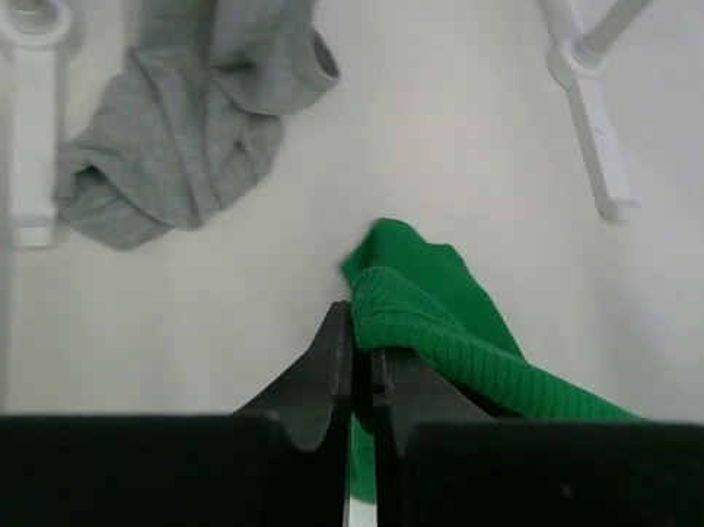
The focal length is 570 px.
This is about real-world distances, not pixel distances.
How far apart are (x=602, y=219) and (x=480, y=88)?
18.1 centimetres

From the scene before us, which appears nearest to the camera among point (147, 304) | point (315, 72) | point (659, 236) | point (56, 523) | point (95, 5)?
point (56, 523)

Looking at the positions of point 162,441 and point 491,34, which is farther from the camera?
point 491,34

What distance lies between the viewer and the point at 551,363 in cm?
49.5

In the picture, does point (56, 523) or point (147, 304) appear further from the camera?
point (147, 304)

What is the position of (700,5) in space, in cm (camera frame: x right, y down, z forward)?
(45.5, -33.8, 70.7)

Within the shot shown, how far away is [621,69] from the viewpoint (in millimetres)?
631

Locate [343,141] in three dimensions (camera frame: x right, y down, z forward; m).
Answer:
(-0.008, -0.110, 0.510)

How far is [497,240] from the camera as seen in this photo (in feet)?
1.704

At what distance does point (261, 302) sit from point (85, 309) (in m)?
0.126

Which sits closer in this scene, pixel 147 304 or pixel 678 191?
pixel 147 304

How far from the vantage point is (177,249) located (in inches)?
17.47

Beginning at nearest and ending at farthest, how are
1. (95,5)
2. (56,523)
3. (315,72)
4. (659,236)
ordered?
(56,523)
(315,72)
(95,5)
(659,236)

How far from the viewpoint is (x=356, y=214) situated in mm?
491

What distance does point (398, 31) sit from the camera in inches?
22.23

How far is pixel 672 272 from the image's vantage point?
22.08 inches

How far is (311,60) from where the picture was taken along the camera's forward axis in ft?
1.221

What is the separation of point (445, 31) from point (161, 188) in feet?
1.110

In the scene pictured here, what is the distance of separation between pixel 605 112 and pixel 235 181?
39.1 cm

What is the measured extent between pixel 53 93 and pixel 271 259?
208 millimetres

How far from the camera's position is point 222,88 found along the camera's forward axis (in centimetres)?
43.0

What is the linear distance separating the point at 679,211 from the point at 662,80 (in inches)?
6.71

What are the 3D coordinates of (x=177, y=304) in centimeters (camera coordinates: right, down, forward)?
(-13.0, 3.1, 43.1)
